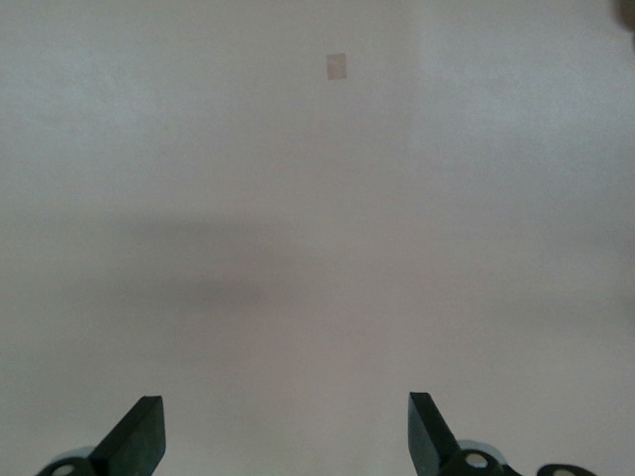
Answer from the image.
Pixel [62, 370] is at a depth of 62.8 cm.
The distance from the camera to pixel [456, 220] is 53.7 cm.
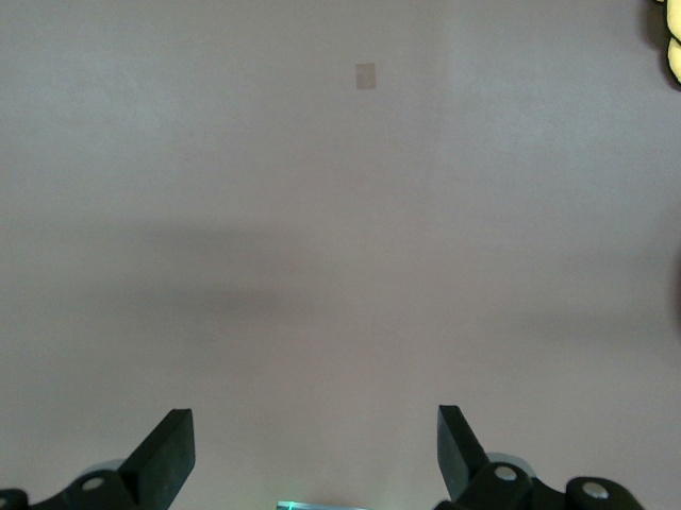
Pixel [218, 283] is at a depth of 57.5 cm.
The distance from the camera to pixel [416, 414] is 60.2 cm.
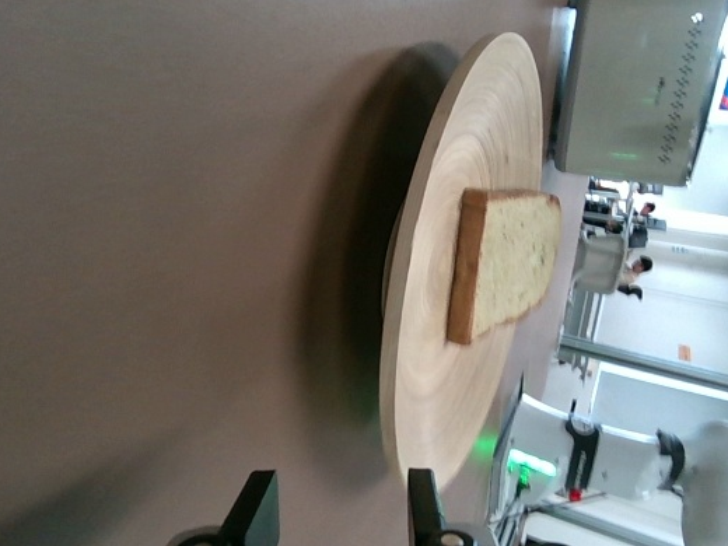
Pixel [266, 143] is at a depth of 20.0 cm.
The distance from the camera to pixel [165, 186] is 16.2 cm.
